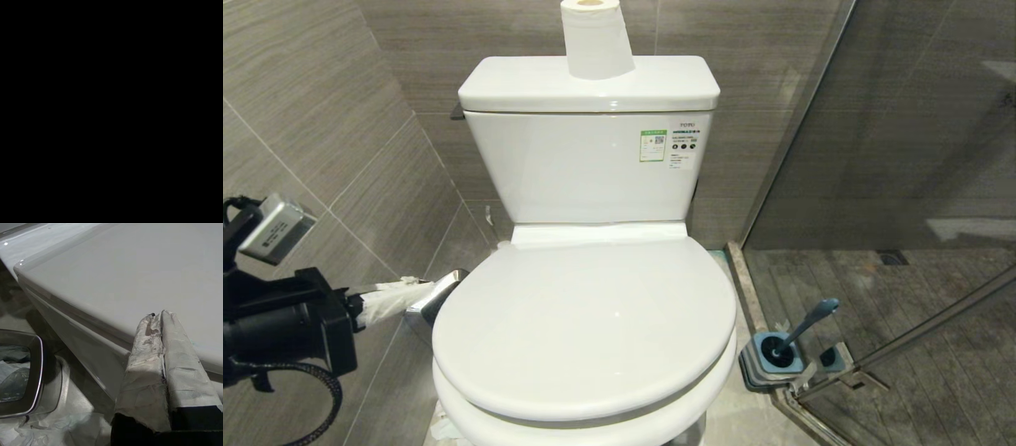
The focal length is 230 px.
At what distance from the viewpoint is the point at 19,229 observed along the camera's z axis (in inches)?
15.94

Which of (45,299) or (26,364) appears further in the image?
(26,364)

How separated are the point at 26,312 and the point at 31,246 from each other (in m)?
0.46

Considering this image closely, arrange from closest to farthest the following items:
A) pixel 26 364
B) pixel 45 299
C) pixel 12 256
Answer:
pixel 45 299
pixel 12 256
pixel 26 364

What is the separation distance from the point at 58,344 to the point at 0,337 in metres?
0.29

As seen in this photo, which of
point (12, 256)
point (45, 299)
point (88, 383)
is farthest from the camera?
point (88, 383)

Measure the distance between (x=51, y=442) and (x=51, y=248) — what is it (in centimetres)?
56.4

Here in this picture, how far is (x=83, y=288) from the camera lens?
10.69 inches

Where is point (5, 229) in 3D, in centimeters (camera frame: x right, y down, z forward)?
(-17.6, -17.6, 39.5)

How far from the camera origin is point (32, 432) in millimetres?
688

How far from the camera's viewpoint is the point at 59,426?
2.339ft

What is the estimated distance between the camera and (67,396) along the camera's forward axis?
0.75m

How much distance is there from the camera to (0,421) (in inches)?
27.13

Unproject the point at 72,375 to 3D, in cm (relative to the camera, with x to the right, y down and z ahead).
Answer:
(-12.8, 13.7, 77.4)

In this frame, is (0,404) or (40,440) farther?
(40,440)

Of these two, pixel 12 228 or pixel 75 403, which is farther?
pixel 75 403

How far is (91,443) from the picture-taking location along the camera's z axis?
701mm

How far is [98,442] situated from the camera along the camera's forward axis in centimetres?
69.6

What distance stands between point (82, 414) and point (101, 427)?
0.07 metres

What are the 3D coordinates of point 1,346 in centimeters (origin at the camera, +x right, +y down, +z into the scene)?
(-24.7, 2.7, 54.0)

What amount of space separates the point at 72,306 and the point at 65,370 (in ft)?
1.82

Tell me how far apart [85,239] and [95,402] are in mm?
529

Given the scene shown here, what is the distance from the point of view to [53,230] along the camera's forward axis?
413mm
